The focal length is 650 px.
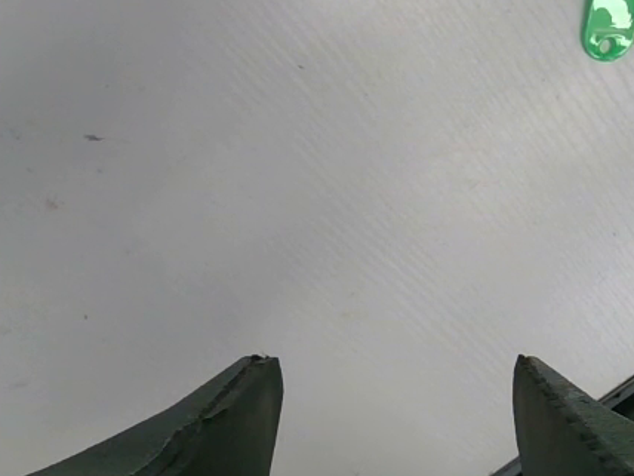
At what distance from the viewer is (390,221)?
295mm

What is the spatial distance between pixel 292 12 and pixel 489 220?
124 mm

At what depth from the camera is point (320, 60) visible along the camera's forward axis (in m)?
0.269

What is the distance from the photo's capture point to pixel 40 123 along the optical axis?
0.278 m

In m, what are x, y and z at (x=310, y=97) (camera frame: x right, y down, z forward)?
(-0.002, -0.058, 0.274)

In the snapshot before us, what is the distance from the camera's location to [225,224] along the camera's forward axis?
11.61 inches

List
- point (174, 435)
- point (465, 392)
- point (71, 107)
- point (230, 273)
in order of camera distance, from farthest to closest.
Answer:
point (465, 392) → point (230, 273) → point (71, 107) → point (174, 435)

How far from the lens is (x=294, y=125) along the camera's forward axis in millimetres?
278

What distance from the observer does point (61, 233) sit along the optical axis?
0.296 metres

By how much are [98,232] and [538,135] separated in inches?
7.80

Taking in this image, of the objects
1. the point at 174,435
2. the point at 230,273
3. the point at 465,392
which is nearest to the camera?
the point at 174,435

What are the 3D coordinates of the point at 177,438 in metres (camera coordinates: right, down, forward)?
(-0.020, 0.029, 0.094)

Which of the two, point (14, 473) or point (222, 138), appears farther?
point (14, 473)

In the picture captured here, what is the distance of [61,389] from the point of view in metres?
0.328

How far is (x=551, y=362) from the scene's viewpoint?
326 mm

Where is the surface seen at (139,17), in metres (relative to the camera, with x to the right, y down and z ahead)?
(-0.066, -0.084, 0.263)

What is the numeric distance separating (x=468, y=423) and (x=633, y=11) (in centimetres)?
21.7

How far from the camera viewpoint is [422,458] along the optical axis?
350 mm

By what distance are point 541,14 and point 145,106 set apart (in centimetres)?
16.5

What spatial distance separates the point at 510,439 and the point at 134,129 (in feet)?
0.820

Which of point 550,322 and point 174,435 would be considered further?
point 550,322

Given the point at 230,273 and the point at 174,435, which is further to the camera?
the point at 230,273

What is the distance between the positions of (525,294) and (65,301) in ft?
0.713
